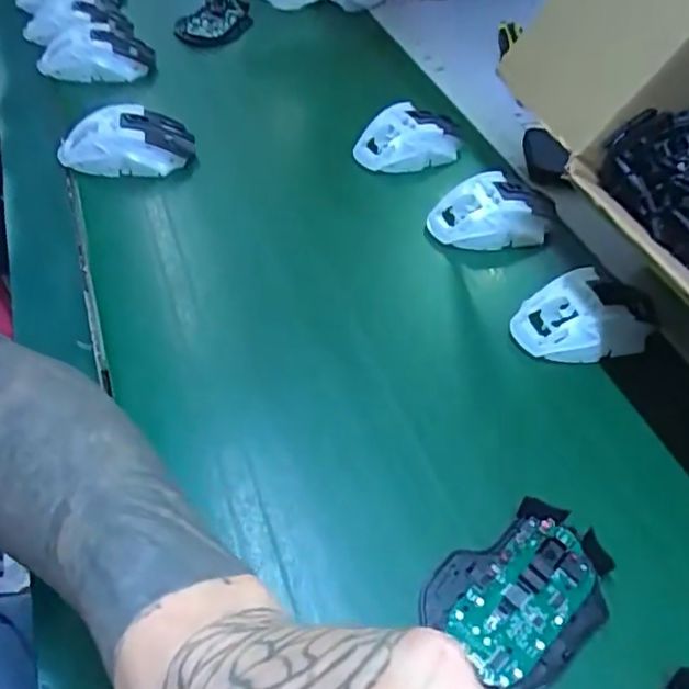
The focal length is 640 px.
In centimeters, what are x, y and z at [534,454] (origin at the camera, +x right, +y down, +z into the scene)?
(11.8, 6.9, 39.9)

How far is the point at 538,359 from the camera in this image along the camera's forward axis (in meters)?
0.46

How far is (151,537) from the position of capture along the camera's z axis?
21.8cm

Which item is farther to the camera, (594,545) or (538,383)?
(538,383)

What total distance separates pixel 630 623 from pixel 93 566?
279 millimetres

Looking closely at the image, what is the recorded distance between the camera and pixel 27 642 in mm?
443

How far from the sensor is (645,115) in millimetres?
413

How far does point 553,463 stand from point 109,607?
280mm

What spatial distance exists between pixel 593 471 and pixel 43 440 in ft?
1.00

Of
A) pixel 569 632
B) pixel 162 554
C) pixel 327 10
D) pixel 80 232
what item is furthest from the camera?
pixel 327 10

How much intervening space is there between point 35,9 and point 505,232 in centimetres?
56.9

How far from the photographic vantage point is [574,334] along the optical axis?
45.6 centimetres

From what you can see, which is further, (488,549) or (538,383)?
(538,383)

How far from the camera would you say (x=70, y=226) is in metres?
0.52

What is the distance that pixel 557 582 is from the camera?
344mm

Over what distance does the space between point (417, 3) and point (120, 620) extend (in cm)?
90.4

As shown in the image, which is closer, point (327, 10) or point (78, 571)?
point (78, 571)

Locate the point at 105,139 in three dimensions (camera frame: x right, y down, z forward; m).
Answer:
(-0.206, -0.177, 0.555)

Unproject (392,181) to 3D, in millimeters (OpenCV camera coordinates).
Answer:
(44, -151, 597)

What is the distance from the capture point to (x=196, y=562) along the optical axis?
213mm

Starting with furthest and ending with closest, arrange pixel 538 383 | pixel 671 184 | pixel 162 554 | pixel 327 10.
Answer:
pixel 327 10, pixel 538 383, pixel 671 184, pixel 162 554

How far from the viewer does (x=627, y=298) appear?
473 millimetres

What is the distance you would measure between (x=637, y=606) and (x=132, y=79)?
0.64 m
